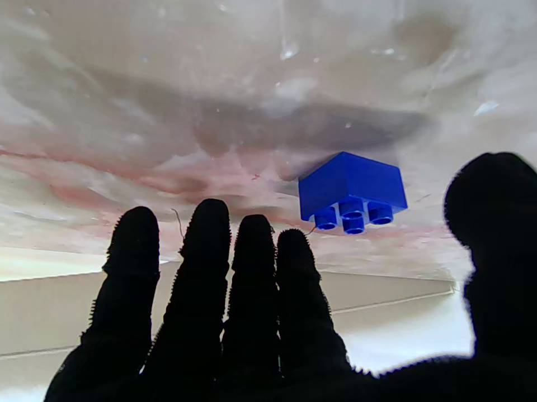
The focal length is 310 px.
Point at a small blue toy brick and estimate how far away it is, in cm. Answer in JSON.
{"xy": [353, 188], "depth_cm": 12.1}
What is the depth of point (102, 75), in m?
0.092
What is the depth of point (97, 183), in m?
0.161
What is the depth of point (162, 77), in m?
0.093
